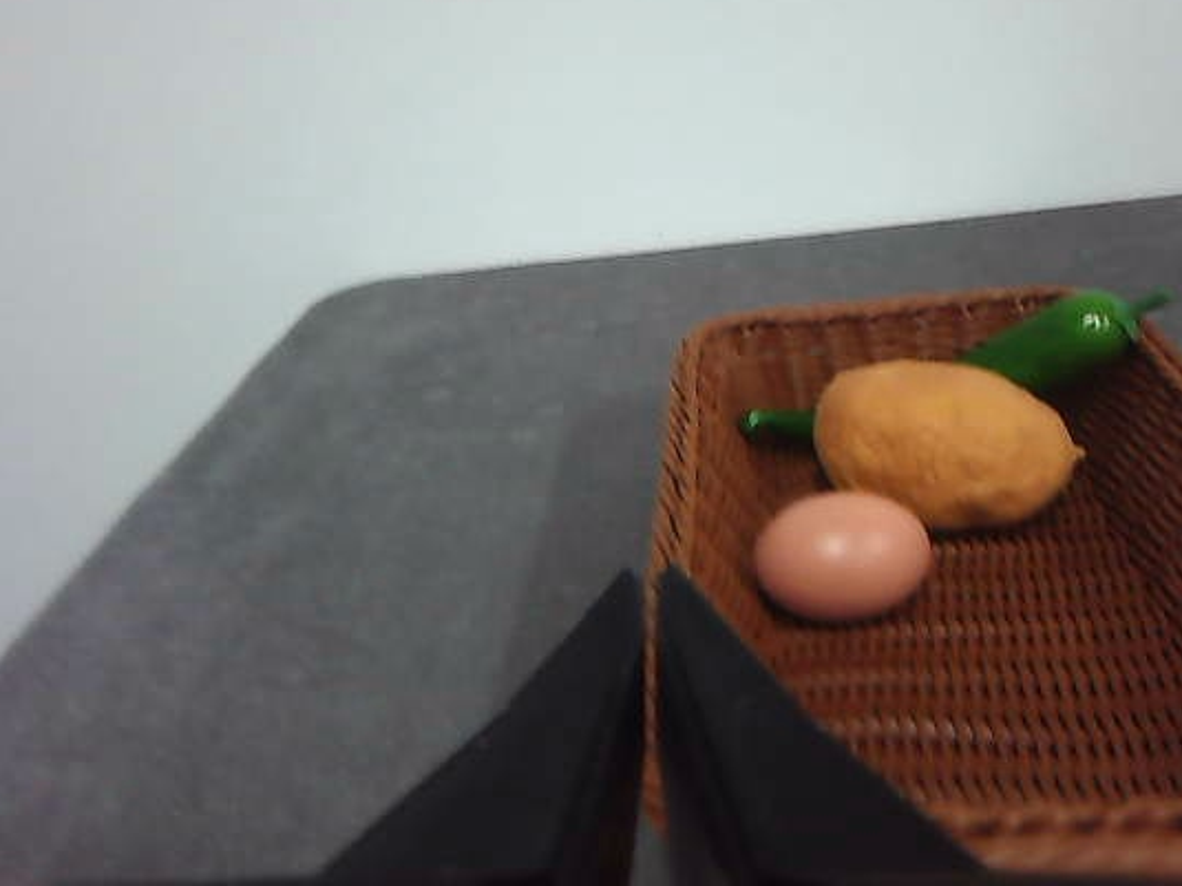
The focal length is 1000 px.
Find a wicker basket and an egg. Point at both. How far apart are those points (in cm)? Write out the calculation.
Wicker basket: pixel (1103, 692), depth: about 30.6 cm
Egg: pixel (842, 555), depth: about 32.5 cm
Offset in the image plane: about 8.4 cm
Depth offset = 32.5 - 30.6 = 1.9 cm
Total distance = sqrt(offset in the image plane^2 + depth offset^2) = sqrt(8.4^2 + 1.9^2) = 8.6 cm
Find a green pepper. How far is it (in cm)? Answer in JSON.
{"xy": [1088, 328], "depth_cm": 39.5}
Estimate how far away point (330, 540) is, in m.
0.447
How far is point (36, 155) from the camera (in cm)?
71.4
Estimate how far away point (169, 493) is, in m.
0.501
